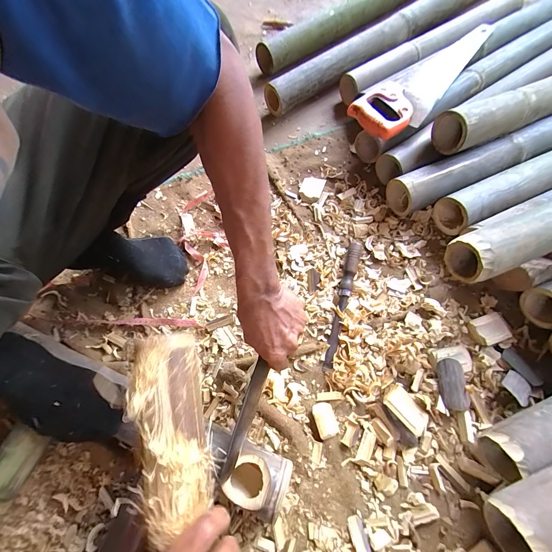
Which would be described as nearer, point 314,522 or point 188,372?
point 188,372

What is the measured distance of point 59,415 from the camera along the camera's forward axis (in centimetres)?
37.8

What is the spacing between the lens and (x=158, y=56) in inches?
8.08

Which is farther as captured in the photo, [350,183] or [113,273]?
[350,183]

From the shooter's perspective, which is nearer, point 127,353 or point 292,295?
point 292,295

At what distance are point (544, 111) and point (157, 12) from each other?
74.7cm

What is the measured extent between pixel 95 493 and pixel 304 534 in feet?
1.054

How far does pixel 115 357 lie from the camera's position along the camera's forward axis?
0.490m

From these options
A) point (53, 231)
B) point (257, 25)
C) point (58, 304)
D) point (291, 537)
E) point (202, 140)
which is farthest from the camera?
point (257, 25)

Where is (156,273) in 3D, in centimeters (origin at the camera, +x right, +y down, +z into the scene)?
(-22.3, -0.5, 50.9)

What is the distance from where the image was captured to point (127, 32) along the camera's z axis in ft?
0.601

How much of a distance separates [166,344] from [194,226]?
35.8 centimetres

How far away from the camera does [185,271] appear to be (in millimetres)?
532

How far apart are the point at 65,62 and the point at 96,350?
459 mm

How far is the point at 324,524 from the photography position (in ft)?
1.281

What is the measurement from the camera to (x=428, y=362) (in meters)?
0.461

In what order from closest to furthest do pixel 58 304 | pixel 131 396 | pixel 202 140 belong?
pixel 131 396, pixel 202 140, pixel 58 304

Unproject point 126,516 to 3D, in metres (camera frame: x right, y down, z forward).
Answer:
(-0.204, 0.328, 0.371)

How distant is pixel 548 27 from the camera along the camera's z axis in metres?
0.682

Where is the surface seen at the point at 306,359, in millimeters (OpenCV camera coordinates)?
(54, 147, 478)

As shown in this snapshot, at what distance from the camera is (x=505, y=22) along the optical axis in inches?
27.03

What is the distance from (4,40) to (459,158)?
2.080 feet

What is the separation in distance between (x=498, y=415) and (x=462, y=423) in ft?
0.183
